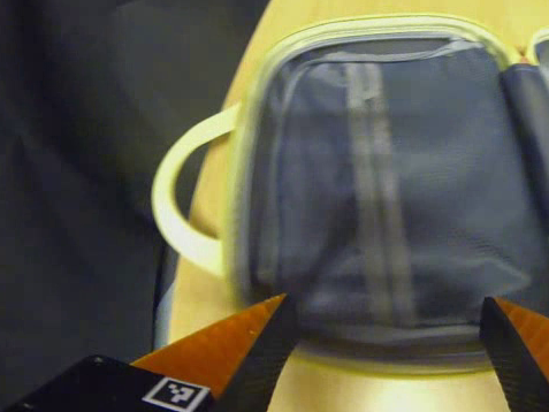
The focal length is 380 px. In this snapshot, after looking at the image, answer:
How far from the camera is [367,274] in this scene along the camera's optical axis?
0.787 ft

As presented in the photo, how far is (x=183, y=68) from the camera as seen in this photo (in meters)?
0.728

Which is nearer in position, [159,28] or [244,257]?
[244,257]

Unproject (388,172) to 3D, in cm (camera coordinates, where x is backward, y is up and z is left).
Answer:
(-26.4, 2.8, -8.5)

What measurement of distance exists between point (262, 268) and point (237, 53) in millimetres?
615

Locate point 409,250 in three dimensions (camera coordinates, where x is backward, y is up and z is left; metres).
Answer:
(-0.238, -0.036, -0.090)

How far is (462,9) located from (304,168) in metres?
0.333

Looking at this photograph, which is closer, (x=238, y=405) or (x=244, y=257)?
(x=238, y=405)

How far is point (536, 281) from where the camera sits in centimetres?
19.5

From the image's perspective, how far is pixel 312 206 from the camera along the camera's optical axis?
0.270m

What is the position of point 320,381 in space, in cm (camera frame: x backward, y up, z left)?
(-23.8, -14.4, -2.2)

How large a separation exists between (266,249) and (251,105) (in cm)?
12.5

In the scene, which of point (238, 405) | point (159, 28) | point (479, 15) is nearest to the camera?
point (238, 405)

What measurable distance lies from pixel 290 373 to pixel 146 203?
2.656 ft

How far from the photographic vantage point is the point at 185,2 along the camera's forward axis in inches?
23.04

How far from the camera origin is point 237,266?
0.777 feet

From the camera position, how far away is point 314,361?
211mm

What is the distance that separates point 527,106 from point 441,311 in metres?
0.187

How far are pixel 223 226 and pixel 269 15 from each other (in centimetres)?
31.9

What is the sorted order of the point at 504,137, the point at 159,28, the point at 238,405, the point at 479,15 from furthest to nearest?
the point at 159,28 > the point at 479,15 > the point at 504,137 > the point at 238,405

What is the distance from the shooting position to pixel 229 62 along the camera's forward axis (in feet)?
2.402

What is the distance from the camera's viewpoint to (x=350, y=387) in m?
0.232
